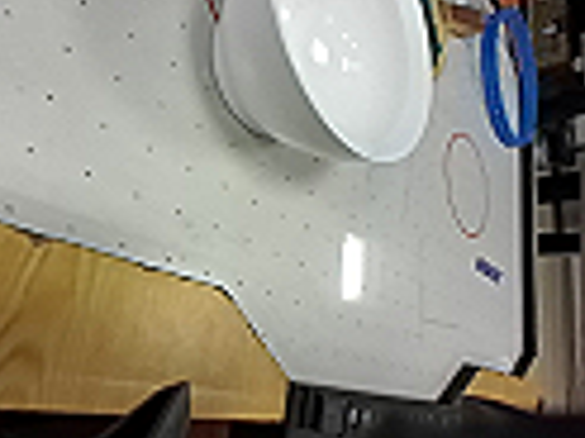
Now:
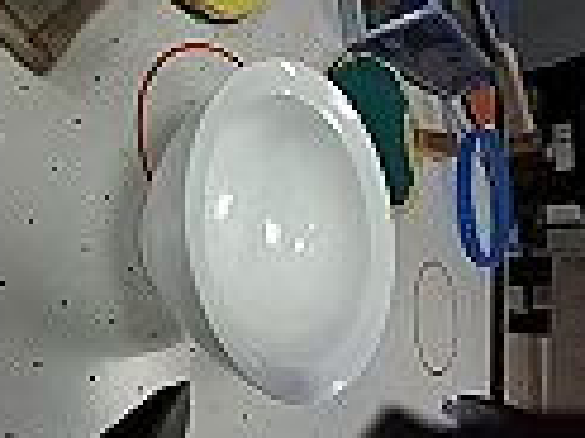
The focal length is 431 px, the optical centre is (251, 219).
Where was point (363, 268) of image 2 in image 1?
[403, 82]
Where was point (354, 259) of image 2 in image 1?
[394, 76]
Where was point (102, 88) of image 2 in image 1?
out of view
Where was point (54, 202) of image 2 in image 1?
[145, 22]
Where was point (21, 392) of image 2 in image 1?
[141, 166]
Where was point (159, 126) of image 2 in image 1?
out of view
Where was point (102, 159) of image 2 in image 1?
out of view
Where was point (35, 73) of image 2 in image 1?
out of view
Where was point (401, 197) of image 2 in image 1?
hidden
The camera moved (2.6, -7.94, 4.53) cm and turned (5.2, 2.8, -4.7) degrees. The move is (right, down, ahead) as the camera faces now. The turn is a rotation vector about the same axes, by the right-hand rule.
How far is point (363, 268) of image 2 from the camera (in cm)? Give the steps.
Same point in image 1: (403, 82)
Lens distortion: small
Without the rotation = (403, 82) rotated by (-5.2, -2.8, 4.7) degrees = (385, 137)
Disparity in y = 137 − 268 = -131 px
Pixels from centre = 137 − 219 = -82 px
Depth = (focal length × move down − pixels from centre × move ahead) / disparity = (431 × (-7.94) − (-82) × 4.53) / (-131) = (-3422.14 − (-371.46)) / (-131) = -3050.68 / (-131) = 23.3 cm
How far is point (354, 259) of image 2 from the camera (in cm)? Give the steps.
Same point in image 1: (394, 76)
Lens distortion: small
Without the rotation = (394, 76) rotated by (-5.2, -2.8, 4.7) degrees = (377, 131)
Disparity in y = 131 − 259 = -128 px
Pixels from centre = 131 − 219 = -88 px
Depth = (focal length × move down − pixels from centre × move ahead) / disparity = (431 × (-7.94) − (-88) × 4.53) / (-128) = (-3422.14 − (-398.64)) / (-128) = -3023.5 / (-128) = 23.6 cm
